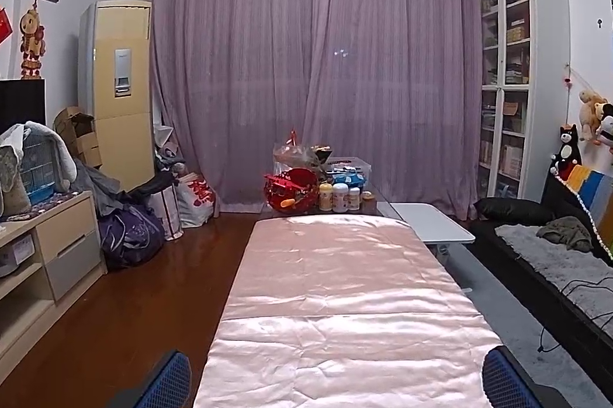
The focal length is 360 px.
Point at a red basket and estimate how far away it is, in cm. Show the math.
Location: (289, 187)
Edge pixels: (264, 194), (318, 190)
Size in the image = √((318 - 264)² + (194 - 190)²) = 54 px
Physical size ≈ 20.8 cm
Distance = focal length · physical size / size in the image = 360 · 20.8 / 54 = 138.7 cm
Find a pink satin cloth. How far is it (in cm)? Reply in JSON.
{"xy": [350, 341], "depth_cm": 63.3}
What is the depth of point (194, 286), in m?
1.64
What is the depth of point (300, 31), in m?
2.23
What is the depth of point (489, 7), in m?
2.11
